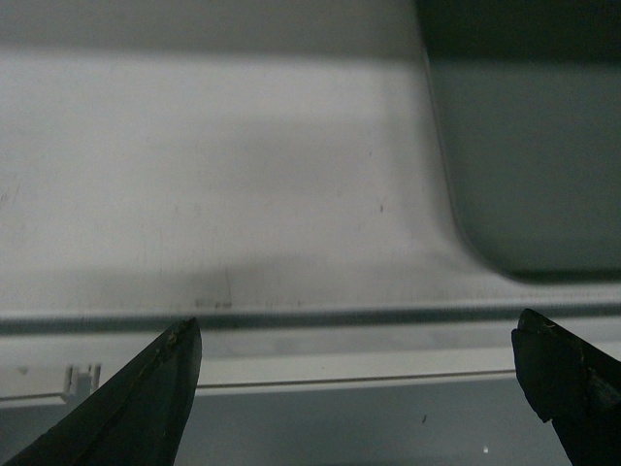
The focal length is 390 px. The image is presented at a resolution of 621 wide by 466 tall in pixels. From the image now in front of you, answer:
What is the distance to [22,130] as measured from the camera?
0.161 meters

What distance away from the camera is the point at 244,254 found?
0.154 m

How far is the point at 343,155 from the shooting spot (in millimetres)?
171

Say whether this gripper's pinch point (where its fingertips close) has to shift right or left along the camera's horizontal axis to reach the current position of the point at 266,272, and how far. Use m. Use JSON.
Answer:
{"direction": "left", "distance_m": 0.029}

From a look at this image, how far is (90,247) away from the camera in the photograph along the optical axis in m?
0.151

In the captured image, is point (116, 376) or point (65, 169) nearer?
point (116, 376)

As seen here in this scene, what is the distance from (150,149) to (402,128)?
0.110m

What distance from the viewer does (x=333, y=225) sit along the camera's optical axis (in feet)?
0.526

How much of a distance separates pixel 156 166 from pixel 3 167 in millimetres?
58

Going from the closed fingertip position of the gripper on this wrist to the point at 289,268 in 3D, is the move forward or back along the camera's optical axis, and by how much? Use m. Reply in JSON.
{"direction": "forward", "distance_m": 0.053}

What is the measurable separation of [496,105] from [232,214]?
130mm

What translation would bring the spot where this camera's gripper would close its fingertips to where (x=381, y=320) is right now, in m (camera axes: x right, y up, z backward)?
(0.016, -0.009, -0.053)

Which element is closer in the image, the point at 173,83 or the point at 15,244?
the point at 15,244

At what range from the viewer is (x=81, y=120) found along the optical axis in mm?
166

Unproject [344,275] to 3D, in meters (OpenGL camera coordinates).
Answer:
(0.010, -0.014, -0.154)

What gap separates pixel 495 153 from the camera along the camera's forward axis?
0.574ft

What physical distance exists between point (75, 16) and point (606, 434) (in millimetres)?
244

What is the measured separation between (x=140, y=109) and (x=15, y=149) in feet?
0.168

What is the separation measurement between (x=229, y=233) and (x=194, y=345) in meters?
0.064

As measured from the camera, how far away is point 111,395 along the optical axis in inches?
2.82

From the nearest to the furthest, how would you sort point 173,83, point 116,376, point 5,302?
point 116,376
point 5,302
point 173,83

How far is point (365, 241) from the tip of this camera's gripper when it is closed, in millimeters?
64

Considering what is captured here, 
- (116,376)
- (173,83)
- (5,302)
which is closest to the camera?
(116,376)

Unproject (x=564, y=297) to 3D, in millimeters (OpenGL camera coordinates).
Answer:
(99, -23, -156)

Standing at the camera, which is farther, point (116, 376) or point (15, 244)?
point (15, 244)

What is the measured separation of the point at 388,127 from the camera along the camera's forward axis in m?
0.176

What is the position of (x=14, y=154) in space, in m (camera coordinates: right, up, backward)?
(-0.123, 0.034, -0.157)
